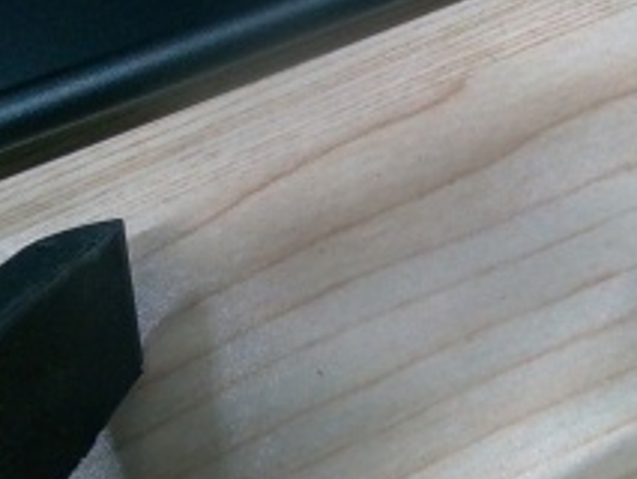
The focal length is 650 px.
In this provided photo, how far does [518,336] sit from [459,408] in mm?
16

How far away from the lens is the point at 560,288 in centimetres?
10.9

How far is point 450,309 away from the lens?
0.110 m

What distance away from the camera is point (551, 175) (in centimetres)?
11.7

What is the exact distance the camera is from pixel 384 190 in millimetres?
119

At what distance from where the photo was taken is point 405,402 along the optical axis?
105 millimetres

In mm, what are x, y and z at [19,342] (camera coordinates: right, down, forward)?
(-30, 10, 69)

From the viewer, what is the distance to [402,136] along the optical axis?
0.407 ft

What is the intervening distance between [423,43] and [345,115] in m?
0.024

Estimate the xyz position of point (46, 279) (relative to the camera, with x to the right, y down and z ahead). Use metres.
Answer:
(-0.029, 0.004, 0.074)

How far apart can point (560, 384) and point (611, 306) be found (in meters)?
0.016

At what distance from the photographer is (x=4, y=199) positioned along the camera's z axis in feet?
0.407

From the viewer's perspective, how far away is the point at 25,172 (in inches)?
4.95

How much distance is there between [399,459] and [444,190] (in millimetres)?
47

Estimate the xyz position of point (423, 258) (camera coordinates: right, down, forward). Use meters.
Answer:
(0.019, 0.003, 0.114)

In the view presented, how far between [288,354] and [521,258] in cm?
4.4

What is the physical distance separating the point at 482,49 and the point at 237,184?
57mm

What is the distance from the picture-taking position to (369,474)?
101 mm
